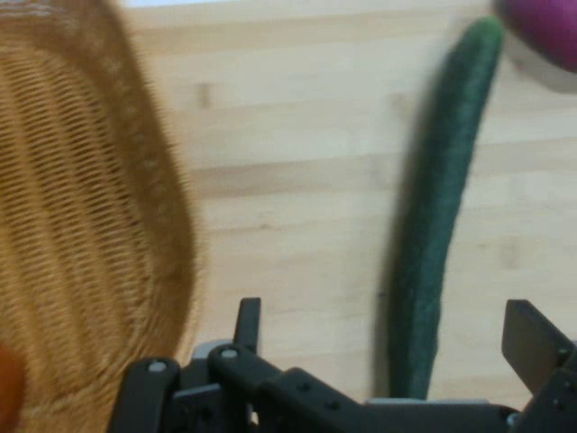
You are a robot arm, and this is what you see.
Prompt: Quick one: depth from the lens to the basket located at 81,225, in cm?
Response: 39.1 cm

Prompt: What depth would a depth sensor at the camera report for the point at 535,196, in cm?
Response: 41.2 cm

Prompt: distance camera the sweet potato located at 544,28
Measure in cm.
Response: 42.8 cm

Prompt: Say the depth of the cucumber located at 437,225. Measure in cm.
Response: 38.4 cm

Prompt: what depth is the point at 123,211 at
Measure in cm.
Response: 39.4 cm

